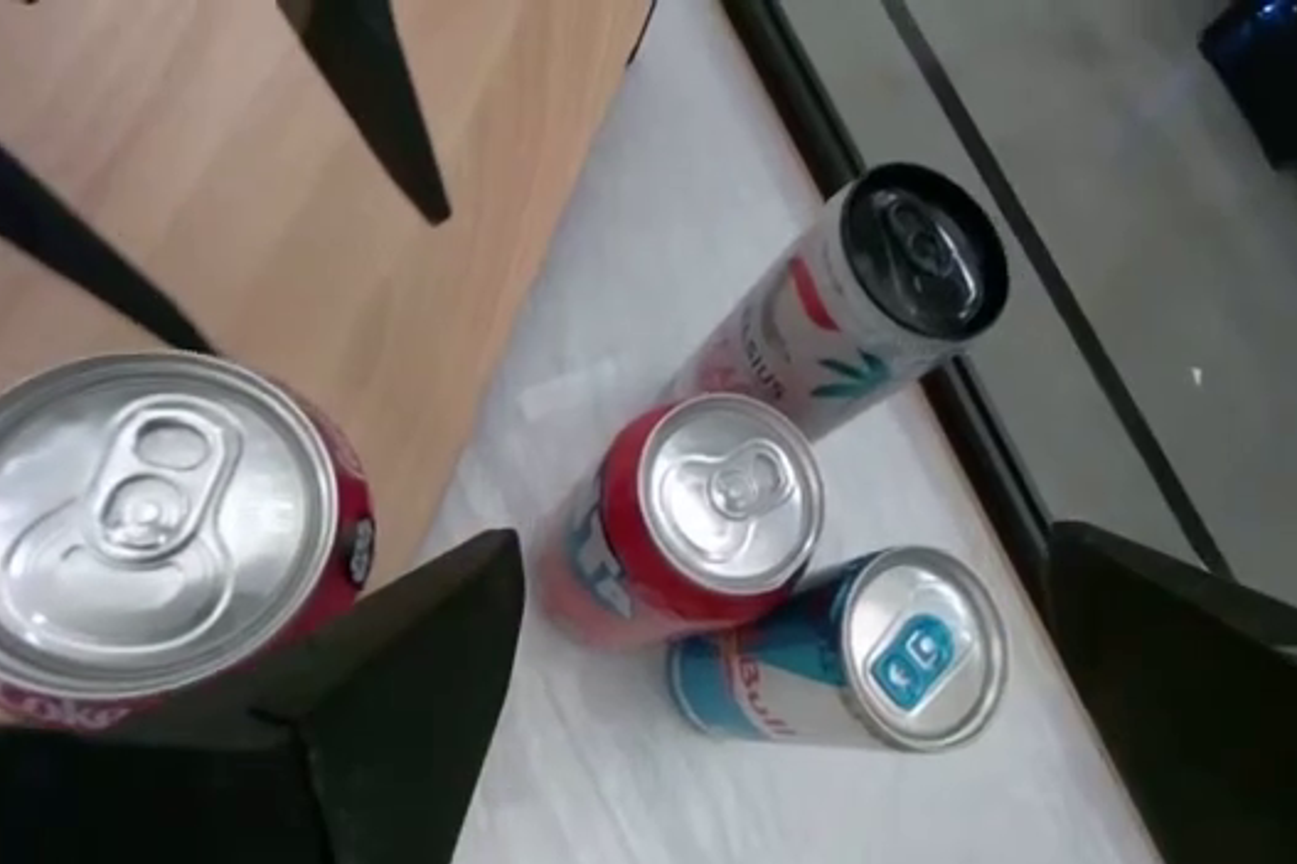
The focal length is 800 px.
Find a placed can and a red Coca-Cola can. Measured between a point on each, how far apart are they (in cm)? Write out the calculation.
Placed can: pixel (865, 668), depth ≈ 19.8 cm
Red Coca-Cola can: pixel (678, 542), depth ≈ 20.2 cm
Gap in the image plane ≈ 5.6 cm
Depth gap = 20.2 - 19.8 = 0.4 cm
Total distance = √(gap in the image plane² + depth gap²) = √(5.6² + 0.4²) = 5.6 cm
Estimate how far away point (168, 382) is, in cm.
12.5
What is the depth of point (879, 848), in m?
0.325
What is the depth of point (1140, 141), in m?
2.142
